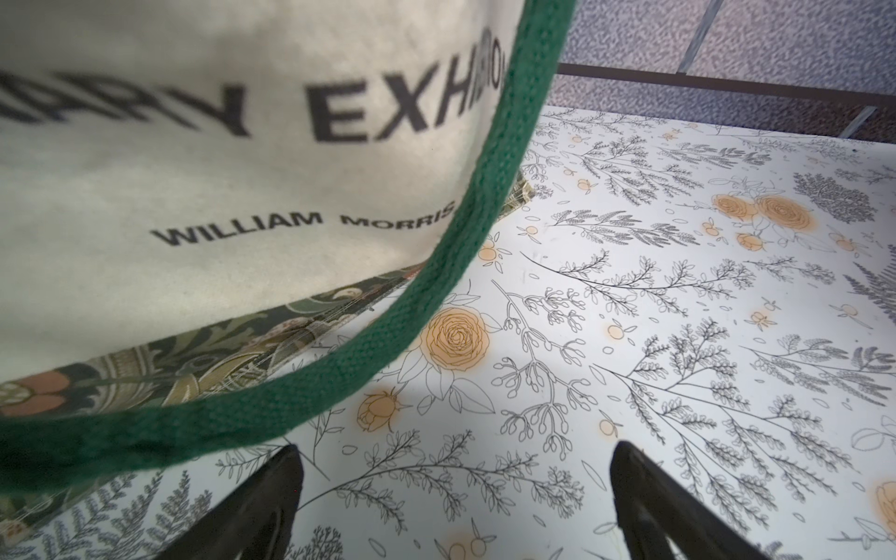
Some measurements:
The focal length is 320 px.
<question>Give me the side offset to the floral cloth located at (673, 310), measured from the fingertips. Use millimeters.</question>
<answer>Right 141 mm</answer>
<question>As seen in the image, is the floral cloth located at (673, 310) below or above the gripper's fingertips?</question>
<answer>Above</answer>
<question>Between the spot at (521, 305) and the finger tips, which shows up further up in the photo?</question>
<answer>The spot at (521, 305)</answer>
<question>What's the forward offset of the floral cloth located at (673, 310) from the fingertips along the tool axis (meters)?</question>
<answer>0.108 m</answer>
